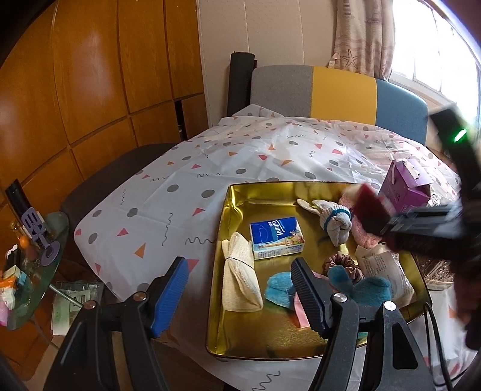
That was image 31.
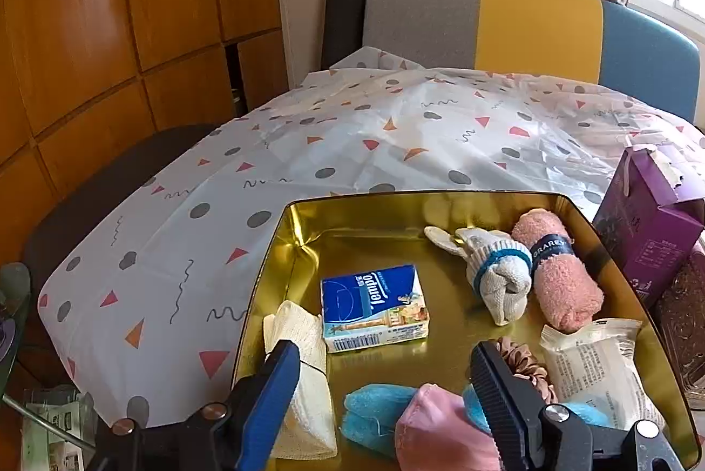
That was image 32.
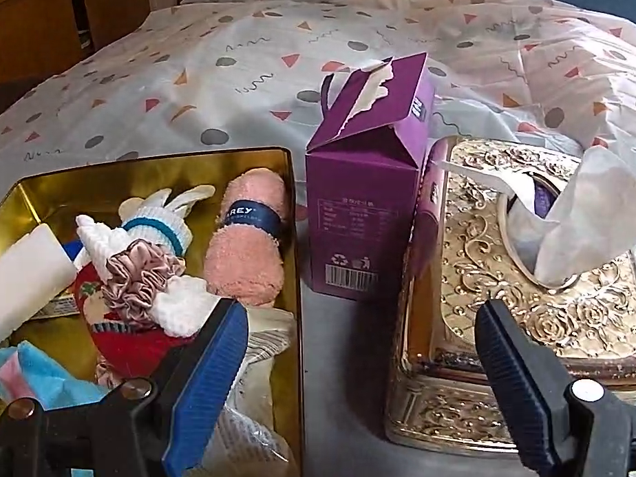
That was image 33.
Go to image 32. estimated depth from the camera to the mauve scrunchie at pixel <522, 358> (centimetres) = 20.7
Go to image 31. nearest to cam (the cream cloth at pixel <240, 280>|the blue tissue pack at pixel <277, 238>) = cream cloth
